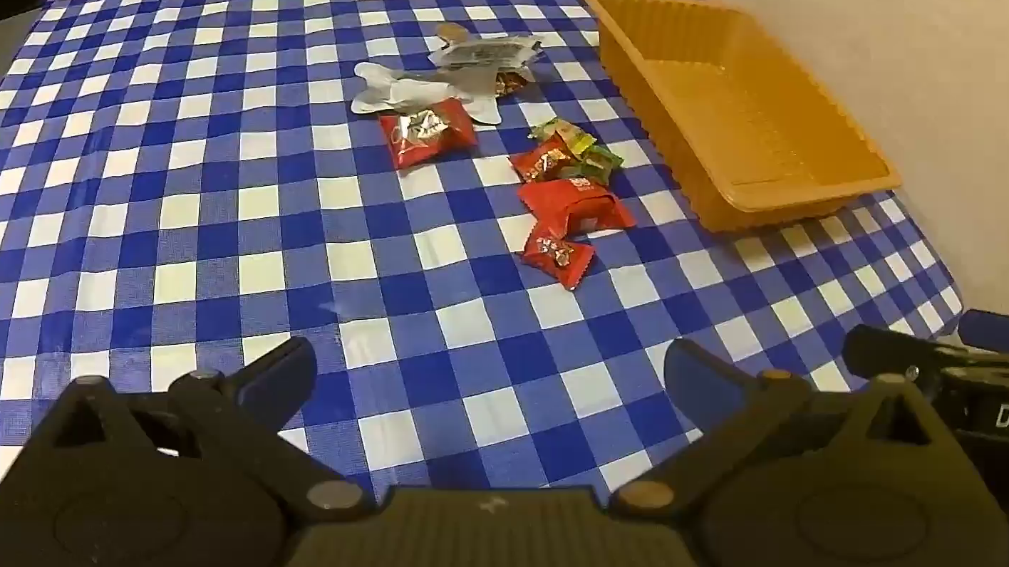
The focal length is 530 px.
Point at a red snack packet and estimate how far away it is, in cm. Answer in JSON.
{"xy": [416, 137], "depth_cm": 36.6}
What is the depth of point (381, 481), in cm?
23.1
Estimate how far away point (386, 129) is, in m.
0.369
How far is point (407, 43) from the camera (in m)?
0.473
